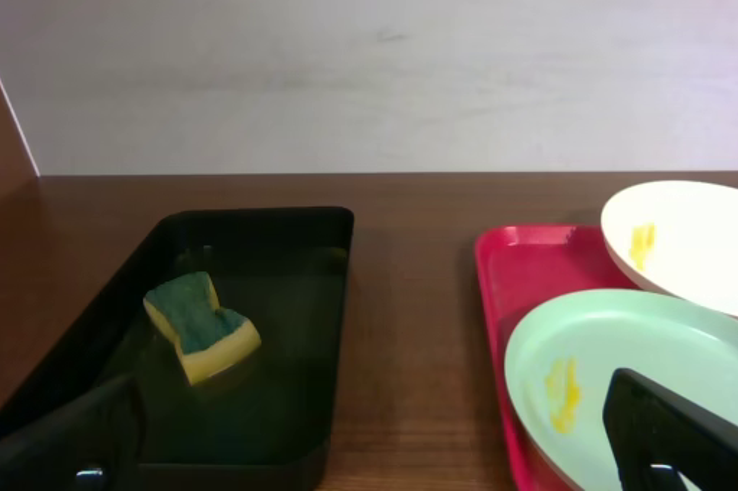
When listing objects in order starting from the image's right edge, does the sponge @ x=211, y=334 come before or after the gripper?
after
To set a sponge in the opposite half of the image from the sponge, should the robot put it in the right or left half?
right
